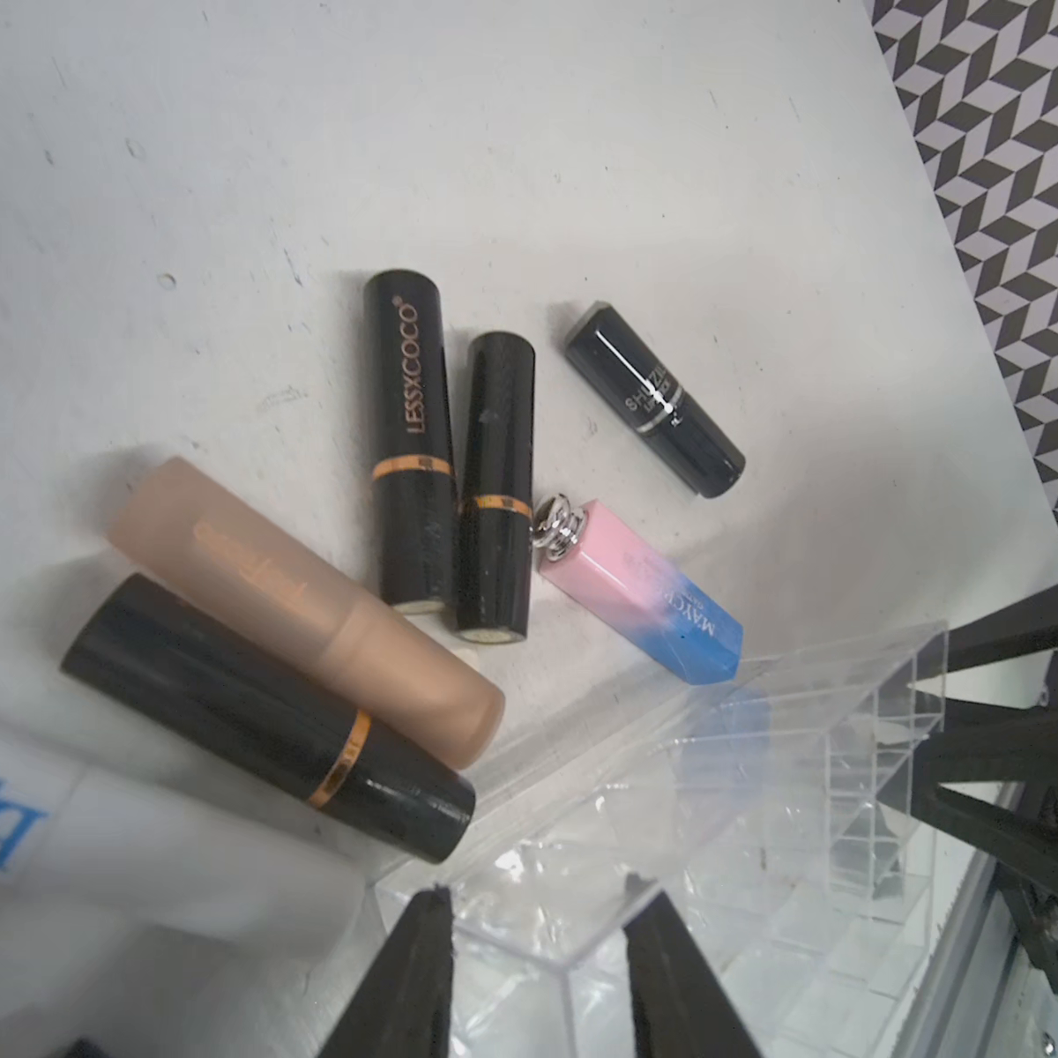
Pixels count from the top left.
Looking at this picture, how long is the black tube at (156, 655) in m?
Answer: 0.083m or so.
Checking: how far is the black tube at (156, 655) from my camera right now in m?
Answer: The camera is 0.106m from the black tube at (156, 655).
